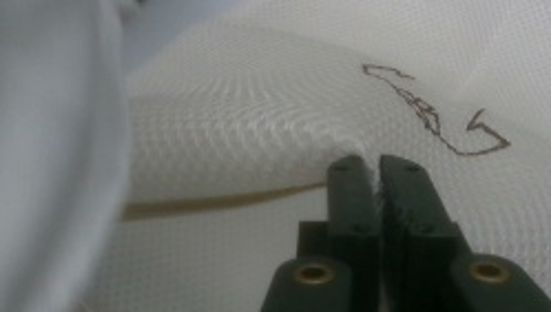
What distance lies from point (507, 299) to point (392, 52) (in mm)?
225

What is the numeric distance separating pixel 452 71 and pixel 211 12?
15.2 cm

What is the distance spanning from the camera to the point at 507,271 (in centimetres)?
6.8

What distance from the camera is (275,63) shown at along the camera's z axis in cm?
26.1

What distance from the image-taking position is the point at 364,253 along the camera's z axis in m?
0.08

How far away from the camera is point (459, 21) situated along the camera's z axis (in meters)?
0.28

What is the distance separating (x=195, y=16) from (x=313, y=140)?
0.18 meters

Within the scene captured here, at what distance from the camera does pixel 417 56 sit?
0.27 meters

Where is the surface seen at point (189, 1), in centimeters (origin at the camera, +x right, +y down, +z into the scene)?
(-5.4, -9.9, 31.6)

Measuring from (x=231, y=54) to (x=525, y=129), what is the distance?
0.16m

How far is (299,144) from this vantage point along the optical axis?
16.0 centimetres

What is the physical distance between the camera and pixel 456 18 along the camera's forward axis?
0.28 meters

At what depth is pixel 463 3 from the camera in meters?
0.28

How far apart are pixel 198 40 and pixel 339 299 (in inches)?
9.30

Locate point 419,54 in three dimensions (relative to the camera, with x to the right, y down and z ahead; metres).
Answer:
(0.082, -0.058, 0.266)

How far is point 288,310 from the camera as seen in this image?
0.06 m

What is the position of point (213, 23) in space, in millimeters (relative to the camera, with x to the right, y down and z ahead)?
(-36, -79, 293)

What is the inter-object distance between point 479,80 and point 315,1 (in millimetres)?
112
